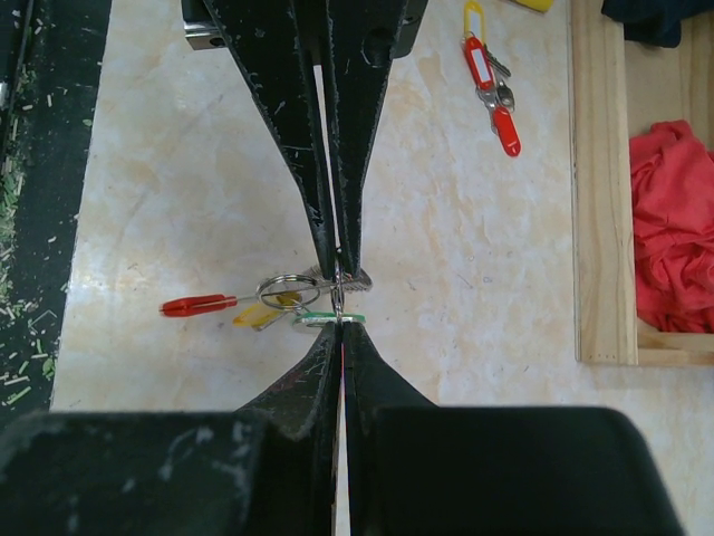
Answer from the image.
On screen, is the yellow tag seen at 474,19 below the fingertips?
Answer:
no
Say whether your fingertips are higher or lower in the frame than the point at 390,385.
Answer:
higher
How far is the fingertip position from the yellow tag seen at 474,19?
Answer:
38.1 centimetres
